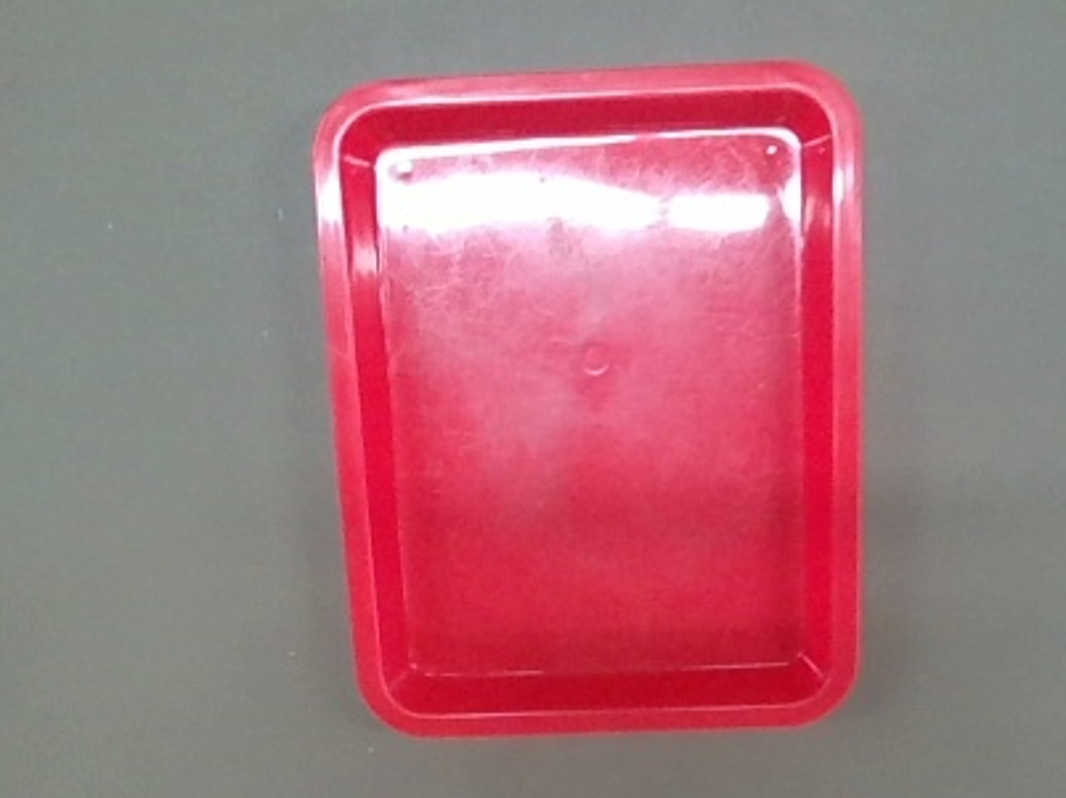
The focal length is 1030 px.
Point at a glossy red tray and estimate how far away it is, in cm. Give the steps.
Location: (592, 271)
Endpoints: (586, 71), (604, 731)
Size in pixels = sqrt((604 - 586)**2 + (731 - 71)**2) = 660 px
Real size ~ 33.3 cm
Depth = focal length * real size / size in pixels = 1030 * 33.3 / 660 = 52.0 cm
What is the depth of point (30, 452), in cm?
55.6
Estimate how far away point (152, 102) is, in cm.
52.1
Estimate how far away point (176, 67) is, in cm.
51.8
